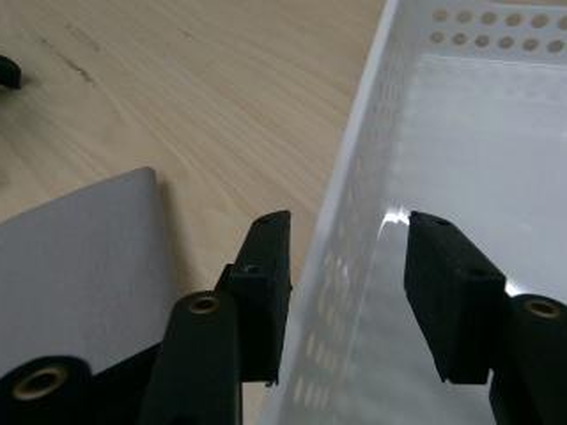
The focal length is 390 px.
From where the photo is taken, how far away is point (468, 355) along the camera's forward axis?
7.1 cm

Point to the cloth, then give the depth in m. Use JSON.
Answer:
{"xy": [50, 257], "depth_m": 0.206}

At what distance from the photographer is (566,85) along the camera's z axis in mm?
223

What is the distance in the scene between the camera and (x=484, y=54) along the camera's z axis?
9.47 inches

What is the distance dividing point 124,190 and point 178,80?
11.3 centimetres

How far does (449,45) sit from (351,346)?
0.200 metres

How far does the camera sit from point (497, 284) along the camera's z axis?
6.7cm

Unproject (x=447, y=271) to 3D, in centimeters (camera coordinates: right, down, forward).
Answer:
(3.2, 1.2, 7.3)

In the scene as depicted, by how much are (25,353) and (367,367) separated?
0.158 metres

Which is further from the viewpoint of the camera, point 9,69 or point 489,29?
point 9,69

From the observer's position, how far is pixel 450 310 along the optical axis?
0.072 m

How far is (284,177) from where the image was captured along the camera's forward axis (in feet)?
0.767

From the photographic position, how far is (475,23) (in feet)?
0.748

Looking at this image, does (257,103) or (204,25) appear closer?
(257,103)

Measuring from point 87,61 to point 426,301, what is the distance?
13.56 inches

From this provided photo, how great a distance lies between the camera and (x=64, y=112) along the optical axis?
30.4 cm

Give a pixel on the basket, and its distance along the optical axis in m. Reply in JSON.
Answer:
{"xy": [548, 54], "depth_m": 0.226}

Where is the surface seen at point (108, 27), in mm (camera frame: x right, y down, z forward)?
(-151, -161, 345)

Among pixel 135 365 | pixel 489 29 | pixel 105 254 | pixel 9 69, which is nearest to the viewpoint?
pixel 135 365
